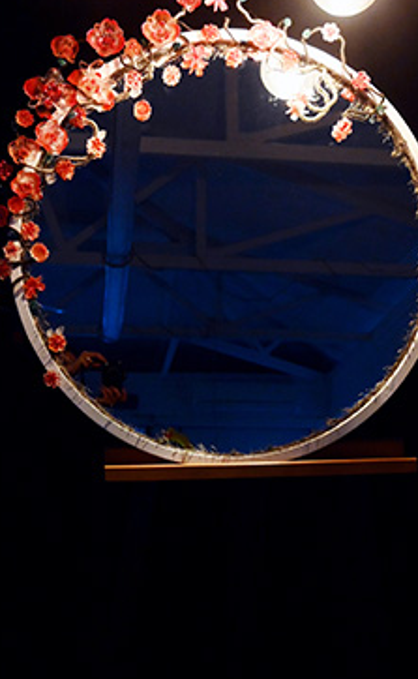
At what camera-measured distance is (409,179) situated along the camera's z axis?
1.49 meters

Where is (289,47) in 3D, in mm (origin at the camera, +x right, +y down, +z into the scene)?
(118, -426, 1487)

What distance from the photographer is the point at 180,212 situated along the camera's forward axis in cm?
144

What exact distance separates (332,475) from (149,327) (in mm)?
323

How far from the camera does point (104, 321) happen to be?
4.69 feet

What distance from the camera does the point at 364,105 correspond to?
1495mm

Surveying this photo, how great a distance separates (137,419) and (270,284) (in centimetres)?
27

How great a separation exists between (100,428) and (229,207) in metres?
0.37

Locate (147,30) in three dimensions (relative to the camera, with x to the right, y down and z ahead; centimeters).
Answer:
(-9, -44, 145)

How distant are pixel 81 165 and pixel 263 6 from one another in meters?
0.43

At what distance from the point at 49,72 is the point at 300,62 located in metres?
0.37

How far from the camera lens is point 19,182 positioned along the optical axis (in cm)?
145

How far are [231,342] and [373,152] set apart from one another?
35cm

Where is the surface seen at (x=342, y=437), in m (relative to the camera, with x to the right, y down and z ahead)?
(0.19, 0.14, 1.47)

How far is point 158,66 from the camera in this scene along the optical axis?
4.82 feet

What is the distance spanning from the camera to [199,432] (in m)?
1.44

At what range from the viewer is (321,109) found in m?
1.49

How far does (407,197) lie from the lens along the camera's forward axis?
4.89ft
